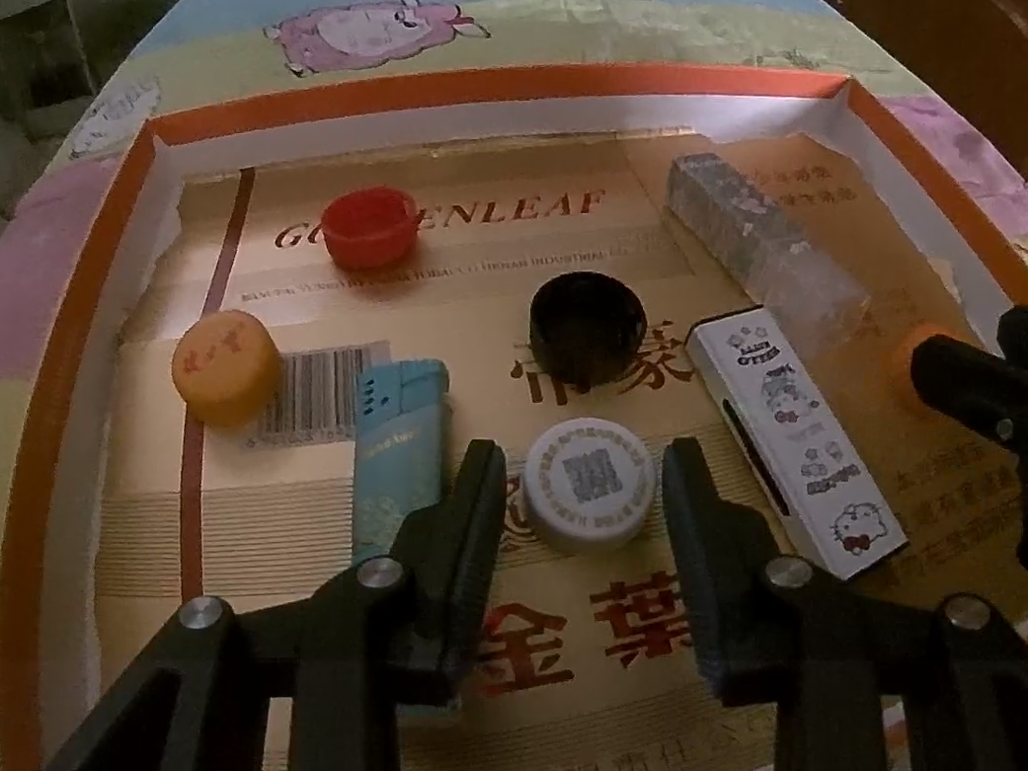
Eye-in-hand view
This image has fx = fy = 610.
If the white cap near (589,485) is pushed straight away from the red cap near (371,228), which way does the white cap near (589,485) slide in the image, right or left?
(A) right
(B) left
(A) right
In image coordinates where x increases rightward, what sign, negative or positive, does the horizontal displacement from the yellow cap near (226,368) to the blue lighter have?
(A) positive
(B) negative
(A) positive
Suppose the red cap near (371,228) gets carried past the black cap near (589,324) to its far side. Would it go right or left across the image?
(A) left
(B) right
(B) right
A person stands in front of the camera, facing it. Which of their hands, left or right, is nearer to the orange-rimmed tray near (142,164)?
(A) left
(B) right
(B) right
